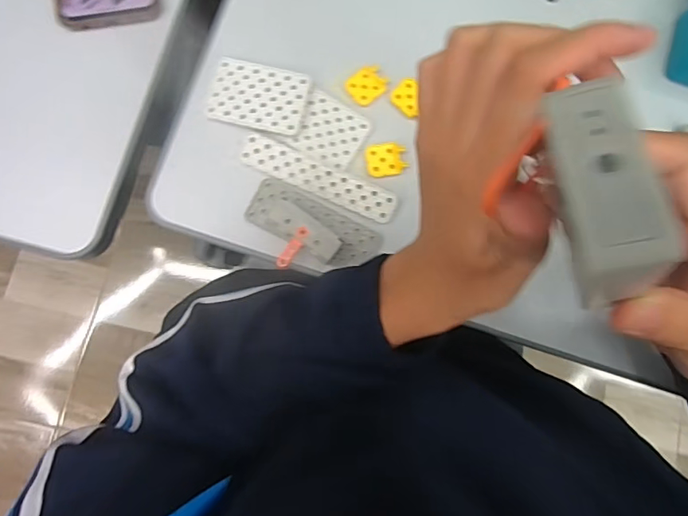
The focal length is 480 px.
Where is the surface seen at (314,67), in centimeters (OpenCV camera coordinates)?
(-2.6, -18.0, 43.7)

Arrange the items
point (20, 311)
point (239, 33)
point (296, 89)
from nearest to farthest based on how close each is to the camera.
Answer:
point (296, 89)
point (239, 33)
point (20, 311)

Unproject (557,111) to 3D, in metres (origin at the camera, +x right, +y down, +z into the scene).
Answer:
(0.055, -0.037, 0.116)

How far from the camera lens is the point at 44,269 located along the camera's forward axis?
3.208 feet

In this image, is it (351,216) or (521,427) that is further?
(351,216)

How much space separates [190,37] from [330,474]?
13.67 inches

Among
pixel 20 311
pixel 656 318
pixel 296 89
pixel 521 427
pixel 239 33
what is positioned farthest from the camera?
pixel 20 311

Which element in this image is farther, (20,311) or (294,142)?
(20,311)

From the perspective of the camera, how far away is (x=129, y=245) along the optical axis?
0.980 metres

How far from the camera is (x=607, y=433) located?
0.311 meters

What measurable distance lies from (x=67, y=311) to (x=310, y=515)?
37.32 inches

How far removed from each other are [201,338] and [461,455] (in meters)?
0.190

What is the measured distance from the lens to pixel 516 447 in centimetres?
28.4

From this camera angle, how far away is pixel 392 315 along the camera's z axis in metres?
0.245

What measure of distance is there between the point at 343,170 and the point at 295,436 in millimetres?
191

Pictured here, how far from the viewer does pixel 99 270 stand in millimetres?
965

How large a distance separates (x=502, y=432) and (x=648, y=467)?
0.085 m

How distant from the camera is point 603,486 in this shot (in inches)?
10.29

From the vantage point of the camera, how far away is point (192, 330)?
36.9 centimetres

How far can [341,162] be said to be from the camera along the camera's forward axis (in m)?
0.369

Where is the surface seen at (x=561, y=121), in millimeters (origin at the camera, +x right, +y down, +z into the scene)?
(55, -35, 115)

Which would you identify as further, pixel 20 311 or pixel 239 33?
pixel 20 311

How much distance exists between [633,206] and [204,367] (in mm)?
286
